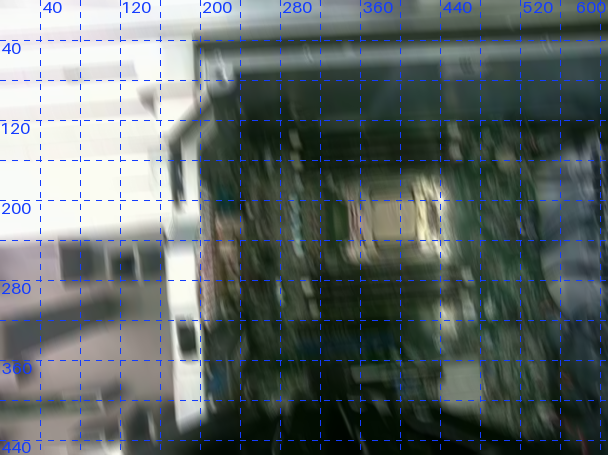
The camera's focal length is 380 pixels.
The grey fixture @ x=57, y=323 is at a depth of 28.5 cm.
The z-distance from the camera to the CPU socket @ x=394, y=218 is 35.3 cm.
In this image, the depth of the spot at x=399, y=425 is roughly 10.4 cm.
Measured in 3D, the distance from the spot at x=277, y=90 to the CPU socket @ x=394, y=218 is 16.3 cm.
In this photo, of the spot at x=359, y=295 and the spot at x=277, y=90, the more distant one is the spot at x=359, y=295.
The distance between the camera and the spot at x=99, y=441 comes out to 34.3 cm.
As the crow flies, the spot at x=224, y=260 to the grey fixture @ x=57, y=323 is 13.7 cm.
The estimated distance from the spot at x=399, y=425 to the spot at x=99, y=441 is 34.9 cm.
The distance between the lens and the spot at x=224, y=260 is 33.7 cm.
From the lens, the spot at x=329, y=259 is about 35.7 cm away.
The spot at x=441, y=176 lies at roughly 36.2 cm from the camera.
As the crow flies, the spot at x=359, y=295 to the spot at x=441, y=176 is 13.9 cm.
